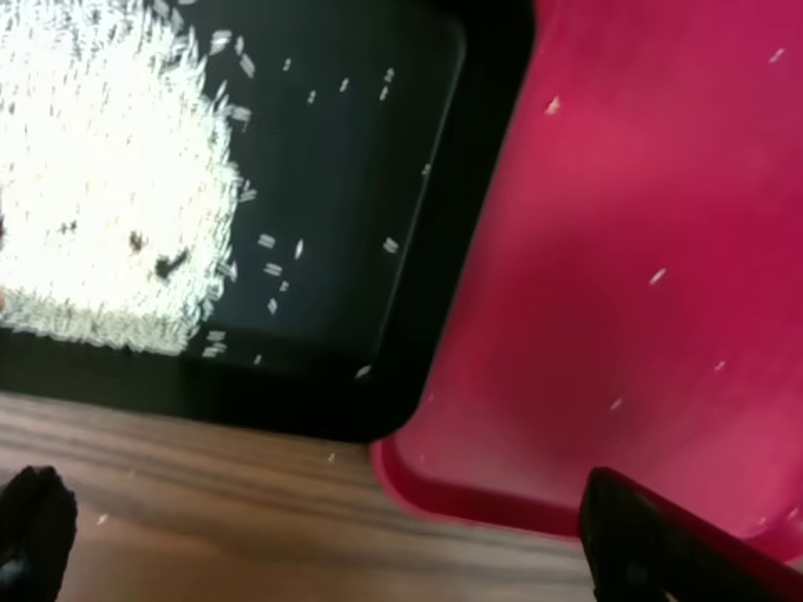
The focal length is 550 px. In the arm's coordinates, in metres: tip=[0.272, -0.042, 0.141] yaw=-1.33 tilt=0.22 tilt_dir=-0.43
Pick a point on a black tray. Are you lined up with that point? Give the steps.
Black tray: at (332, 156)
Where the gripper would land: (280, 282)
Gap right in the image ~ 0.022 m
Gap up in the image ~ 0.053 m
Image right, in the arm's axes = (cos(yaw), sin(yaw)) = (cos(-1.33), sin(-1.33)) = (0.238, -0.971)
Image up, in the arm's axes = (-sin(yaw), cos(yaw)) = (0.971, 0.238)
Move = gap right * image right + gap up * image up = 0.022 * (0.238, -0.971) + 0.053 * (0.971, 0.238) = (0.057, -0.009) m
Target = tip + move = (0.272, -0.042) + (0.057, -0.009) = (0.329, -0.051) m
Length of the move = sqrt(0.057**2 + (-0.009)**2) = 0.058 m
Lined up (within 0.02 m)? 0.058 >= 0.02, so no
